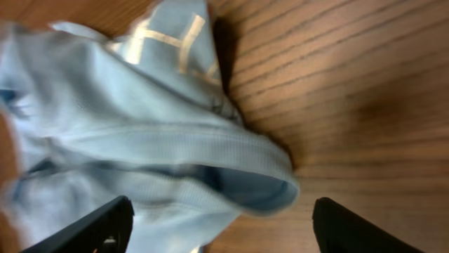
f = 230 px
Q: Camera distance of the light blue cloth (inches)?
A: 4.9 inches
